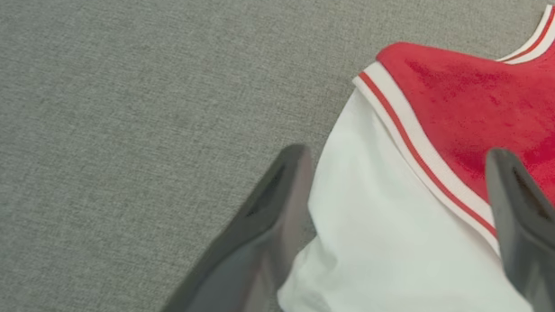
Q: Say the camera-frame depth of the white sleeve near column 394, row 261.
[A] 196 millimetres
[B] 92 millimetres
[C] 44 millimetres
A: A
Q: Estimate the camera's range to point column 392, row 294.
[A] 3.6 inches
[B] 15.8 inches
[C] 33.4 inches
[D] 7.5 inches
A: D
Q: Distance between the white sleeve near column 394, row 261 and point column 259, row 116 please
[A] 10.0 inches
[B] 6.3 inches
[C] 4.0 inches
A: C
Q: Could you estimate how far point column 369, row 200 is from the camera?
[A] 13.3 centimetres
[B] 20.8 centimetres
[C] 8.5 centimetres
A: B
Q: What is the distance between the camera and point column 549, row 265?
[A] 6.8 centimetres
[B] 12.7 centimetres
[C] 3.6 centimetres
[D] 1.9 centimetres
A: A
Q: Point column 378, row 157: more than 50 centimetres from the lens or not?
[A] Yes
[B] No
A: B
